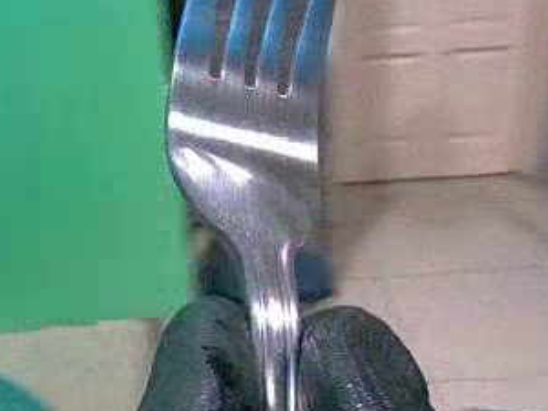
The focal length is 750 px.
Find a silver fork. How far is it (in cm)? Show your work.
Pixel: (242, 123)
Edges: (172, 168), (321, 184)
Size in the image = √((321 − 172)² + (184 − 168)²) = 150 px
Real size ≈ 2.3 cm
Distance = focal length × real size ÷ size in the image = 750 × 2.3 ÷ 150 = 11.5 cm
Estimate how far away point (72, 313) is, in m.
0.418
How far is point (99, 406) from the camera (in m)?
0.382
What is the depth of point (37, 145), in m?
0.381
